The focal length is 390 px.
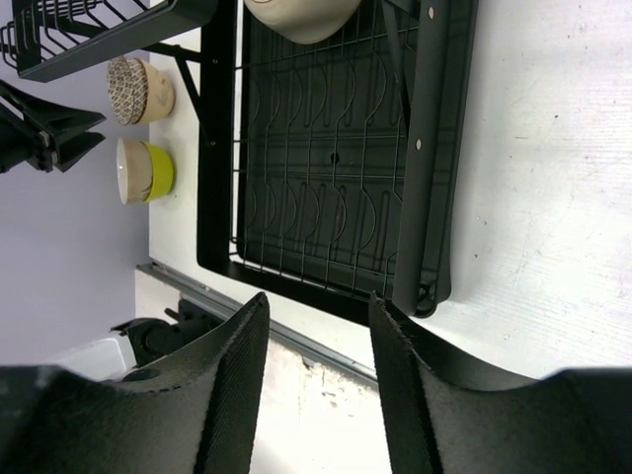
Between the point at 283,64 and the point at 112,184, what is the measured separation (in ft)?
1.648

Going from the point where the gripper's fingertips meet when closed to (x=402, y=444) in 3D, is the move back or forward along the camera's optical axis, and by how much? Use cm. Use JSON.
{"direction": "back", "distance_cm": 5.7}

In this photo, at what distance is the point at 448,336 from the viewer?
15.44 inches

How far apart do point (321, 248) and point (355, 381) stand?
0.555 ft

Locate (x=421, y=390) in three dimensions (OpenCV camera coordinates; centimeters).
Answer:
(1.9, 2.8, 7.4)

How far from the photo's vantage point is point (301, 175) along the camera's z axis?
0.472 m

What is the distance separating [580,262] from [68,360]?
595 millimetres

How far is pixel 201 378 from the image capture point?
2.83 inches

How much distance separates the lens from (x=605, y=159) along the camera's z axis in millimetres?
292

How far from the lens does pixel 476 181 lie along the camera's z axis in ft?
1.178

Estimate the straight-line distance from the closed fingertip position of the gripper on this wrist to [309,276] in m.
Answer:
0.318

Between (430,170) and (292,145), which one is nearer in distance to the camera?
(430,170)

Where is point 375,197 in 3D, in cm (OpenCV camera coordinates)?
(5.4, -4.8, 40.6)

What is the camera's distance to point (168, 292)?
77.0 centimetres

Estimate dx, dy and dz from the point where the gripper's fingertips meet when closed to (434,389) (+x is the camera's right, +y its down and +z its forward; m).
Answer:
(0.020, 0.007, -0.084)

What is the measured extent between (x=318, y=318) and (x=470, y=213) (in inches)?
9.51

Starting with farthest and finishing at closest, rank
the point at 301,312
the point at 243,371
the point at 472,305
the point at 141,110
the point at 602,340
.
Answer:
the point at 141,110, the point at 301,312, the point at 472,305, the point at 602,340, the point at 243,371

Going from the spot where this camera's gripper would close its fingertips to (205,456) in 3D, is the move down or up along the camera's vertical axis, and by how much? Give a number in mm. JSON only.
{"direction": "down", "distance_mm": 21}

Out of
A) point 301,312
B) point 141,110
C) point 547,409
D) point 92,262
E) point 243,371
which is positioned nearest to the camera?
point 547,409

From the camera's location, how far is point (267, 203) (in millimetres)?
510

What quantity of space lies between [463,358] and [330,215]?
0.369 metres

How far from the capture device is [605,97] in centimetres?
28.8

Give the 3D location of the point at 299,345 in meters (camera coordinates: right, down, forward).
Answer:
(-0.034, 0.142, 0.540)

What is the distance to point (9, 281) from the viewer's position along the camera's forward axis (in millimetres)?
697

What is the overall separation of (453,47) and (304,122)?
0.193m

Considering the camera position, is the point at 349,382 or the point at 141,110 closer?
the point at 349,382

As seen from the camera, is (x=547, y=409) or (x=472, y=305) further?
(x=472, y=305)
